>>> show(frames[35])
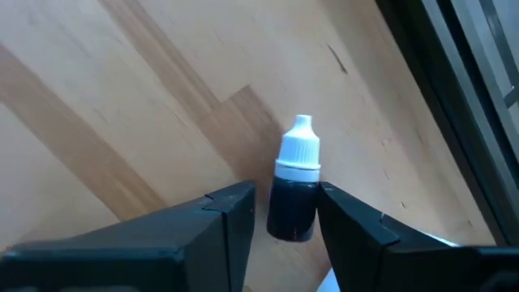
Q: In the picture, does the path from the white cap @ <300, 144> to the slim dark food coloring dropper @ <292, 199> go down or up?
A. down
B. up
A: A.
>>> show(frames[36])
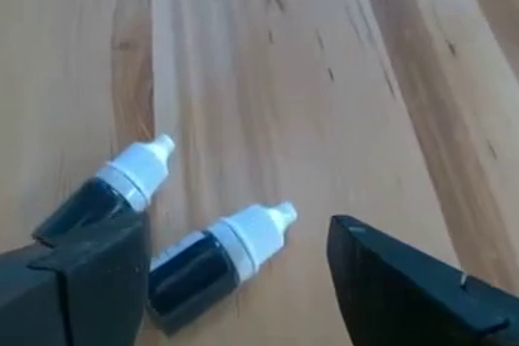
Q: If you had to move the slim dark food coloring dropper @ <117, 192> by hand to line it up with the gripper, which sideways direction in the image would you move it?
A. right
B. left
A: A.
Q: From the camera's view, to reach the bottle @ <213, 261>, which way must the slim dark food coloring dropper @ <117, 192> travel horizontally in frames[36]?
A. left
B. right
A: B.
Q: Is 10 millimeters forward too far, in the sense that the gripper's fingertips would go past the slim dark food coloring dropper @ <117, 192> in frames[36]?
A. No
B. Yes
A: A.
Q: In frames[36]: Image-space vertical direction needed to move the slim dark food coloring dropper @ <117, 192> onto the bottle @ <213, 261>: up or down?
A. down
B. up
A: A.
